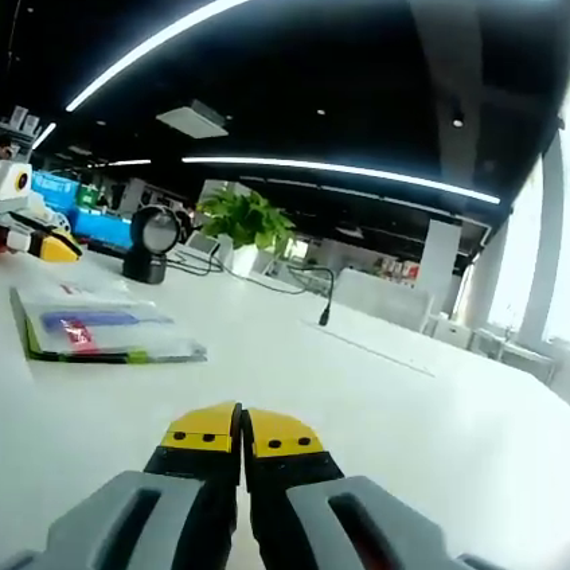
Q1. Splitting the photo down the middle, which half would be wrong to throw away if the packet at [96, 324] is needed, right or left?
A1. Left

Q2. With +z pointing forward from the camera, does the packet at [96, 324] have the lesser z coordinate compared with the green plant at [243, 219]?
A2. Yes

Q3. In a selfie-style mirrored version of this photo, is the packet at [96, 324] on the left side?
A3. No

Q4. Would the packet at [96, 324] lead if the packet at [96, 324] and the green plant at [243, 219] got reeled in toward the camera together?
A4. Yes

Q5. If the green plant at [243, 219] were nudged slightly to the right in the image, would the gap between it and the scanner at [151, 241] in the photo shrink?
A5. No

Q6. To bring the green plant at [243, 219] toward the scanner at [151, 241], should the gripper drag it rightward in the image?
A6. No

